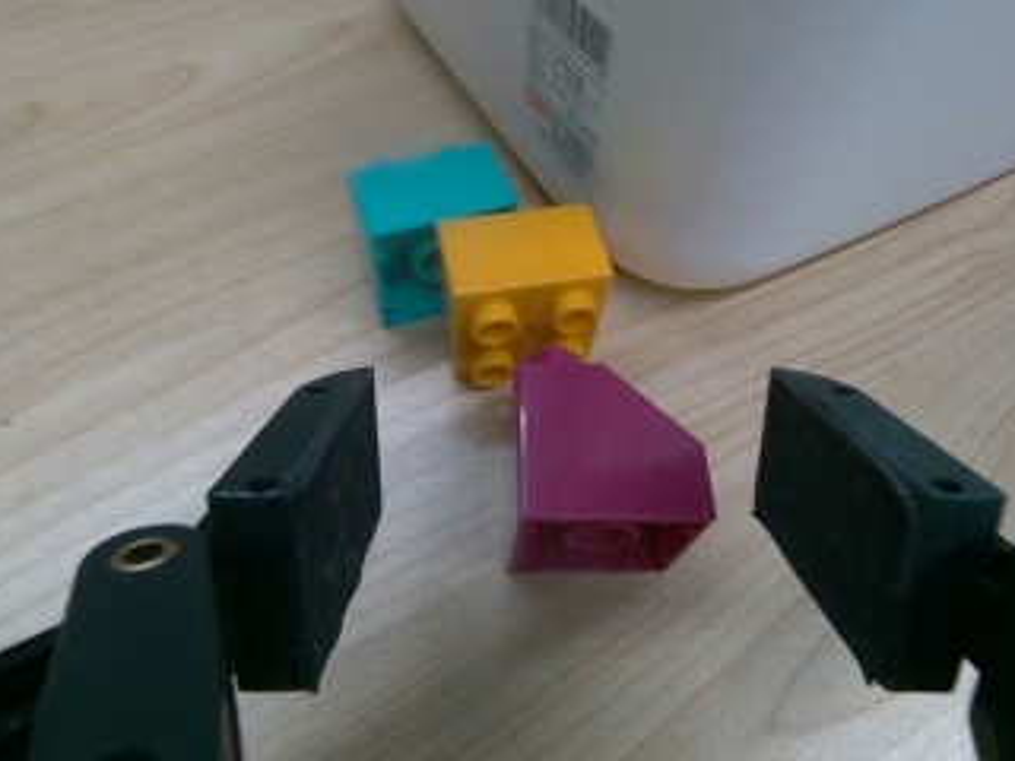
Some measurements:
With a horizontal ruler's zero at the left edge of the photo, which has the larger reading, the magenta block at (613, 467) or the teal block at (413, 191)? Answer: The magenta block
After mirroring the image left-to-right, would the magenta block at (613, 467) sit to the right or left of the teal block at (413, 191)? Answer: Left
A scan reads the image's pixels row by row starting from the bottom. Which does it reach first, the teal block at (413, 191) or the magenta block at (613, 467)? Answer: The magenta block
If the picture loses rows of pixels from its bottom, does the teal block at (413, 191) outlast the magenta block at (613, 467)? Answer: Yes
